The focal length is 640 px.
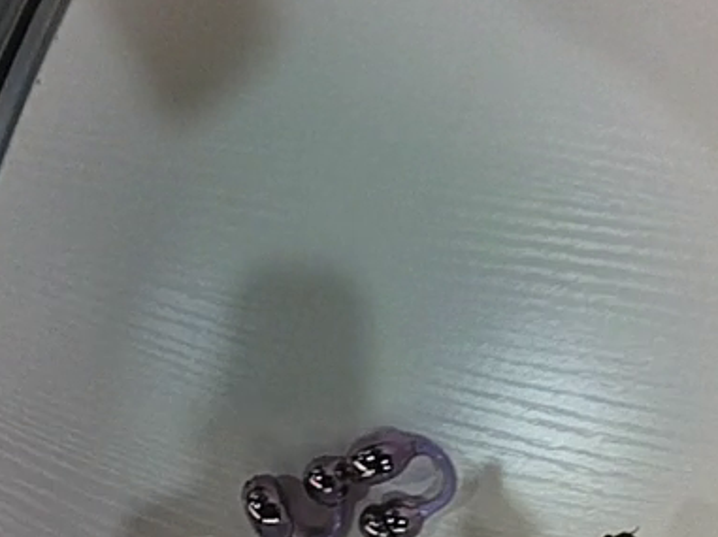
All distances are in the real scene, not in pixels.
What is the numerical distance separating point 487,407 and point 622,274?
53mm

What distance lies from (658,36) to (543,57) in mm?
41

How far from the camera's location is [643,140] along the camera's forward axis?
17.7cm

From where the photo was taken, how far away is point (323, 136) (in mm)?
188

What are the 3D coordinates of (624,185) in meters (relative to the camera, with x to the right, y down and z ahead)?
(0.077, -0.024, 0.174)

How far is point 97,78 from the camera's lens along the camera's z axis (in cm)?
20.2

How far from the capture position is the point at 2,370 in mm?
185

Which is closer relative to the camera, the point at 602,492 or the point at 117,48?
the point at 602,492

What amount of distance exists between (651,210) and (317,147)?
10.0 cm

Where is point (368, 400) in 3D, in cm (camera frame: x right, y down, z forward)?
(0.2, 3.5, 17.1)

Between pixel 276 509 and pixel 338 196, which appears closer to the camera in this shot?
pixel 276 509

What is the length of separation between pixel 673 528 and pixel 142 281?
168mm

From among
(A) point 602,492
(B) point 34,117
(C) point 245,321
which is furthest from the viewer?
(B) point 34,117

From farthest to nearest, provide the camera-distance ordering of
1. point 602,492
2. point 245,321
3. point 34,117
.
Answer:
point 34,117
point 245,321
point 602,492

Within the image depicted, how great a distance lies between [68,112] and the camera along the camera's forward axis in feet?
0.658

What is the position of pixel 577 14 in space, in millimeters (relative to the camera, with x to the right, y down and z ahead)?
(70, -82, 187)

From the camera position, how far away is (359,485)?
165 millimetres

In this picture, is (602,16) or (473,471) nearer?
(473,471)

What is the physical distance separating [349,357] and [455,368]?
2.9 centimetres

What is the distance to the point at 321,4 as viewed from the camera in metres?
0.197

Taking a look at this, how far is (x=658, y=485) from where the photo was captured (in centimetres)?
15.7

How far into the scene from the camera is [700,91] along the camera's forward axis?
0.583 ft

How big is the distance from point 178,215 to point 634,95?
0.471 feet
